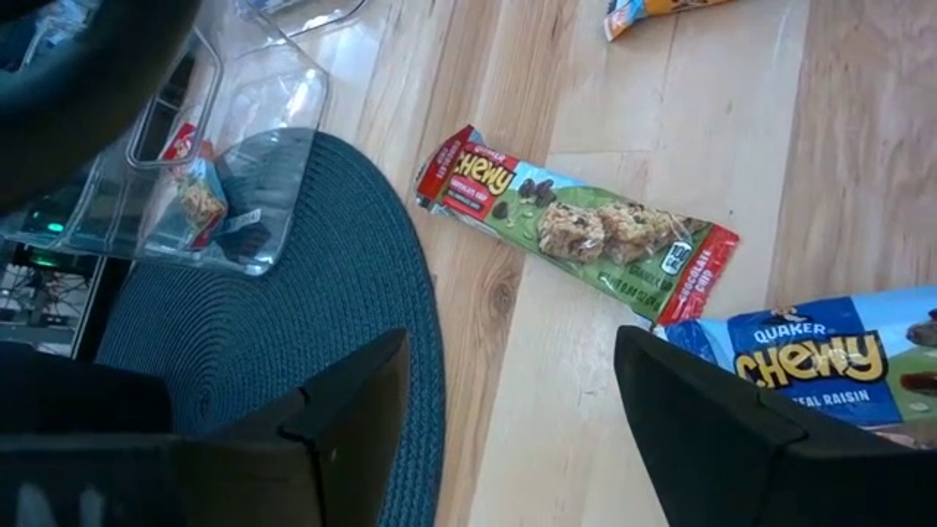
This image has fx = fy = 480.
To point the jaws dead-on at the blue raisin bar at column 820, row 359, how much should they move horizontally and vertically in the end effector's frame? [mm] A rough figure will do. -> right by 80, down by 8
Tool tip moves 40 millimeters along its heading. Still short of the red-ended bar at column 574, row 224 afterwards? -> Yes.
For the fingers to point straight at the red-ended bar at column 574, row 224, how much horizontal and vertical travel is needed? [mm] A rough figure will do. -> right by 27, up by 11
